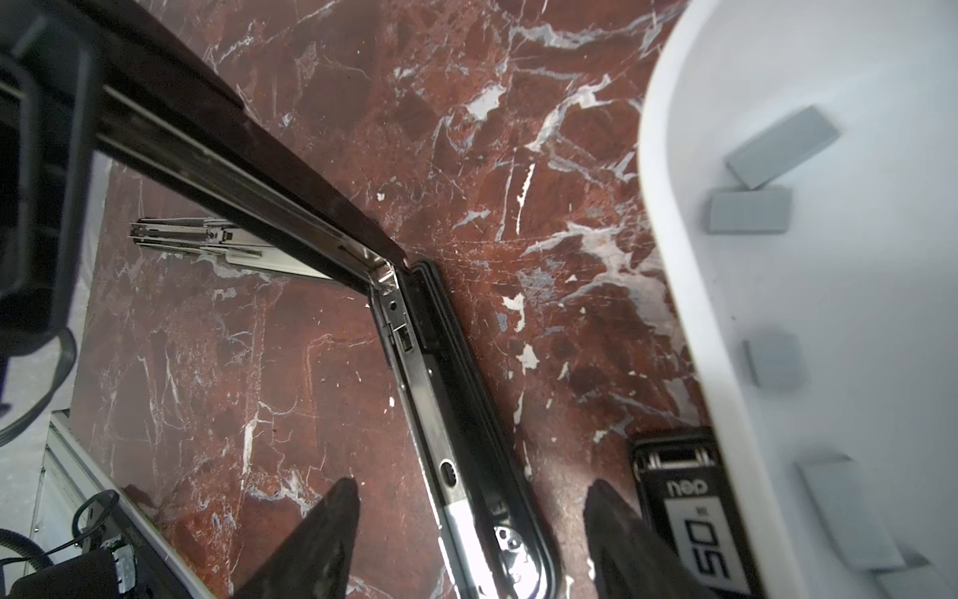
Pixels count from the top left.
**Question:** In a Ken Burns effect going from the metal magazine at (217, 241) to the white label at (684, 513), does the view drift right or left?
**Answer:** right

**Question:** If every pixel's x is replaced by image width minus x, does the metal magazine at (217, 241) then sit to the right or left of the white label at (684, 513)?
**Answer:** right

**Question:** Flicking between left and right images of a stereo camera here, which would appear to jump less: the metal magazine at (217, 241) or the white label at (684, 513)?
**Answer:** the metal magazine

